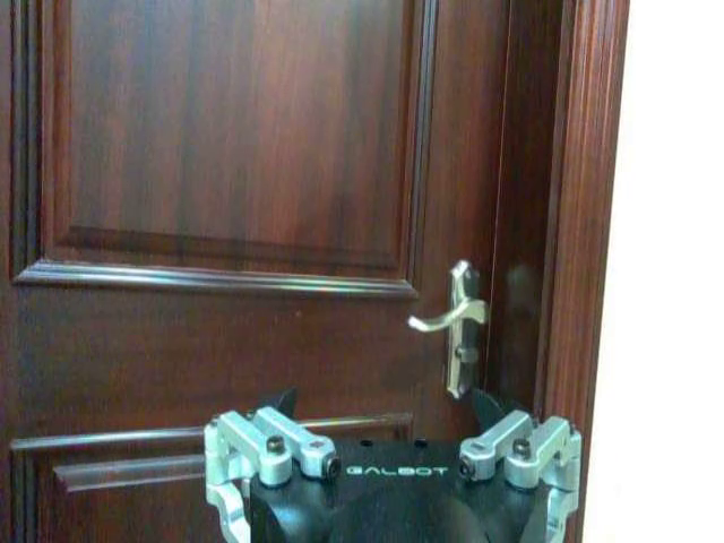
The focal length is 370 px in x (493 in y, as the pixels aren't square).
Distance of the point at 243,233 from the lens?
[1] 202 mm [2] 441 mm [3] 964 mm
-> [2]
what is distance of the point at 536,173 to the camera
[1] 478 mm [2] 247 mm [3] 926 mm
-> [1]
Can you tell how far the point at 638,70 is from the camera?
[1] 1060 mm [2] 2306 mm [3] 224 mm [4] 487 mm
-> [4]
